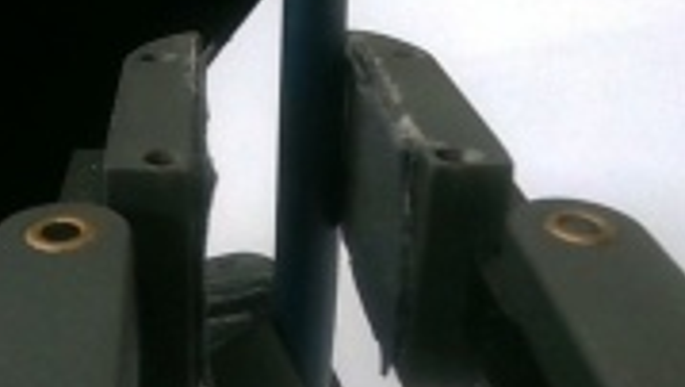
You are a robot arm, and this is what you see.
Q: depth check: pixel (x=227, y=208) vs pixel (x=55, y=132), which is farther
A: pixel (x=55, y=132)
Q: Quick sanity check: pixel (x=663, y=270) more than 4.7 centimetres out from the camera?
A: yes
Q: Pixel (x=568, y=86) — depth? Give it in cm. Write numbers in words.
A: thirty centimetres
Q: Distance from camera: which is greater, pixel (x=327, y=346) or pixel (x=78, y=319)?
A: pixel (x=327, y=346)
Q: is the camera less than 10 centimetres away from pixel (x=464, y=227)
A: yes
